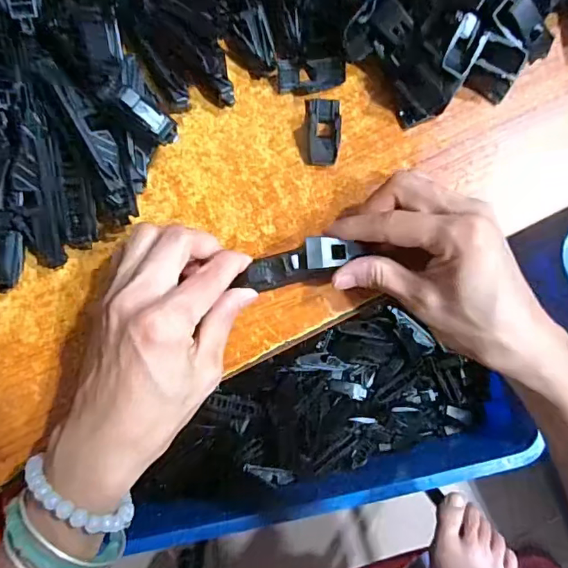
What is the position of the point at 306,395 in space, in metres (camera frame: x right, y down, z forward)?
(0.029, 0.140, 0.635)

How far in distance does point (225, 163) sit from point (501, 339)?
18.3 cm

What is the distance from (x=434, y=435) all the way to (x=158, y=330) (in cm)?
54.7

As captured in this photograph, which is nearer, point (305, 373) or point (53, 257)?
point (53, 257)

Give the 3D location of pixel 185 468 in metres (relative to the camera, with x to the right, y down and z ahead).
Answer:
(-0.120, 0.226, 0.623)

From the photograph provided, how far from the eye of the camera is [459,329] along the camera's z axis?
24.9 cm

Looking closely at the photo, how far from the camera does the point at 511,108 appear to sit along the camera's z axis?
1.022 feet

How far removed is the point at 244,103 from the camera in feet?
1.012

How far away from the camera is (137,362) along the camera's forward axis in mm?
226

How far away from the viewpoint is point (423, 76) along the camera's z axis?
0.962 ft

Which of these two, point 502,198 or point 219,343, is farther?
point 502,198

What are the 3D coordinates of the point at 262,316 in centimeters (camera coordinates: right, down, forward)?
(-1.2, 1.9, 29.5)

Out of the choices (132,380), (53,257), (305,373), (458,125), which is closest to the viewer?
(132,380)

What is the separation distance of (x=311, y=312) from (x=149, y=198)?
118 millimetres

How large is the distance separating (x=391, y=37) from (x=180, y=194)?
6.09 inches

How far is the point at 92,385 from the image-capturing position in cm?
24.0

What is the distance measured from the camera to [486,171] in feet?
1.010

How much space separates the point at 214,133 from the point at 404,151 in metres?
0.117

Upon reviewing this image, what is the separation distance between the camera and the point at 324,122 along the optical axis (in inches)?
11.98

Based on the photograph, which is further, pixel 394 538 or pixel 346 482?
pixel 394 538

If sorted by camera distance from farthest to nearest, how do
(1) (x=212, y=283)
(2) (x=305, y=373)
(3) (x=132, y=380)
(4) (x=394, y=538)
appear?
(4) (x=394, y=538), (2) (x=305, y=373), (1) (x=212, y=283), (3) (x=132, y=380)

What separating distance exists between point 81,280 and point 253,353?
0.355ft

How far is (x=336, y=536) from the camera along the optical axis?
85.8 cm
